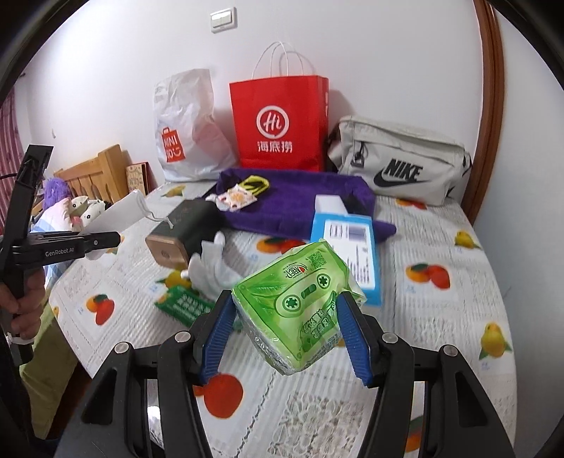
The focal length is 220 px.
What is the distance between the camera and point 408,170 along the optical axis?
0.425 meters

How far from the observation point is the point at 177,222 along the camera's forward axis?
0.322 m

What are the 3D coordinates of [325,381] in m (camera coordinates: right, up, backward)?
(0.041, -0.149, -0.191)

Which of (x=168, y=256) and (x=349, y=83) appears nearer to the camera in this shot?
(x=168, y=256)

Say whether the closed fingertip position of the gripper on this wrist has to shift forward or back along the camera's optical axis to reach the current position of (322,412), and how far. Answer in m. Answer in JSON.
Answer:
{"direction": "forward", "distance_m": 0.033}

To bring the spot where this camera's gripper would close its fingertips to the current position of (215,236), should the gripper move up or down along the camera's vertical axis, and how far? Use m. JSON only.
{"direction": "up", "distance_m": 0.042}

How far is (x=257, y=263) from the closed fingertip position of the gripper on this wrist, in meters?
0.210

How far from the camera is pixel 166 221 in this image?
0.327 m

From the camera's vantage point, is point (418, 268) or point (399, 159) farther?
point (399, 159)

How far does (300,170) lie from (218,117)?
367 mm

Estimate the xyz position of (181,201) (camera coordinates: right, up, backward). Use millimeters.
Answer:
(-274, 100, -509)

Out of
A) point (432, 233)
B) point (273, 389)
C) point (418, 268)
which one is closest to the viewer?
point (273, 389)

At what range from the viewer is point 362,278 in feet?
0.748

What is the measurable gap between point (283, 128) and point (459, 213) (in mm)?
507

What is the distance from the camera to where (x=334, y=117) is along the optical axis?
53.5cm

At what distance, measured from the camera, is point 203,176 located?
22.29 inches

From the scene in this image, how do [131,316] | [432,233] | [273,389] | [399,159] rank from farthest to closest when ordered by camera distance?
[399,159] → [432,233] → [131,316] → [273,389]

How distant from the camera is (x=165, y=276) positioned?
0.314 m

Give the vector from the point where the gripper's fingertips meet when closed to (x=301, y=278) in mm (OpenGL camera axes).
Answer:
(7, 15, 9)

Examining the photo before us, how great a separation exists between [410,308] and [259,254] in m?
0.245

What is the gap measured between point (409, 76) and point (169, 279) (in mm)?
732

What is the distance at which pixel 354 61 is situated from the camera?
0.416 metres

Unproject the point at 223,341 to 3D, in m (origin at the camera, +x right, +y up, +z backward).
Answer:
(-0.029, -0.046, -0.088)

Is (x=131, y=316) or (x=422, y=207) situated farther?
(x=422, y=207)

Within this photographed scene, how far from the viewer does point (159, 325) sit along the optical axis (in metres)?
0.243

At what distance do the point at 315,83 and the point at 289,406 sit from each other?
566 millimetres

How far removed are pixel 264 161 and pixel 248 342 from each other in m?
0.460
